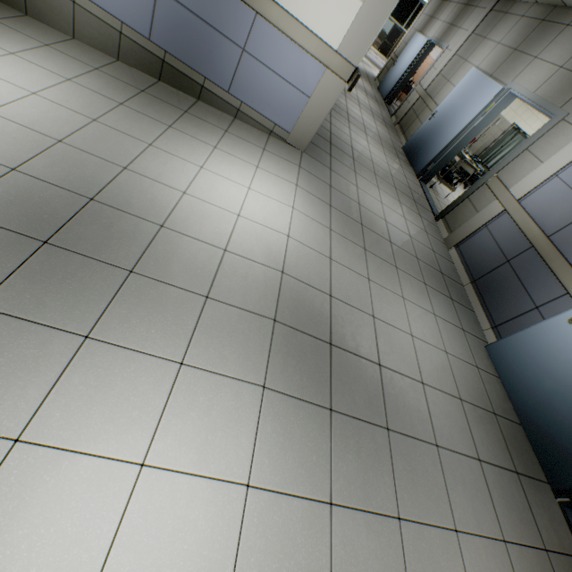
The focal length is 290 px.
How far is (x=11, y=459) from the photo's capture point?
44.8 inches

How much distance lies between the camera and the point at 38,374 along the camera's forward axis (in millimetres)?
1339

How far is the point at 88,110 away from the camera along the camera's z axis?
2.69 metres

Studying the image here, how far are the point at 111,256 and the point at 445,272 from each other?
14.1ft

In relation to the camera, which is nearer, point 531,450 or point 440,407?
point 440,407

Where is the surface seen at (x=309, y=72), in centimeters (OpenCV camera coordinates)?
(28, -256, 344)

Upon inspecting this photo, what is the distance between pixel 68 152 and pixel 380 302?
9.93 ft

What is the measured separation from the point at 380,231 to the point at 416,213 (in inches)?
69.7

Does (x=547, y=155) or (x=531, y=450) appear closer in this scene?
(x=531, y=450)

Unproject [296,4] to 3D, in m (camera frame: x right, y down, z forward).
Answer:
(0.11, -2.98, 3.02)

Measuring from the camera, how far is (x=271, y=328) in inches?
79.6

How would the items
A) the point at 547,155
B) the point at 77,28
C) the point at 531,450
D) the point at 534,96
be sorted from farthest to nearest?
the point at 534,96, the point at 547,155, the point at 77,28, the point at 531,450

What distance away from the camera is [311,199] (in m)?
3.41

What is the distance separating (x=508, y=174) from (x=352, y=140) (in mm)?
2745

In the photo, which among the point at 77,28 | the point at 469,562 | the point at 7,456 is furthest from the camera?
the point at 77,28

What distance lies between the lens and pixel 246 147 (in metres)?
3.49

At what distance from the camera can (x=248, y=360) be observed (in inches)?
71.1

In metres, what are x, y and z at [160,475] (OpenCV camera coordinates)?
(-0.57, 0.85, 1.29)

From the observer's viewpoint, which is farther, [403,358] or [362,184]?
[362,184]

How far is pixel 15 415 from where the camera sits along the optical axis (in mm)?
1222

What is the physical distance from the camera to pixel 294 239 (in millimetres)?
2779

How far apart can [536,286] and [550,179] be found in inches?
62.9

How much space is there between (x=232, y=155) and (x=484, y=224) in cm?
396
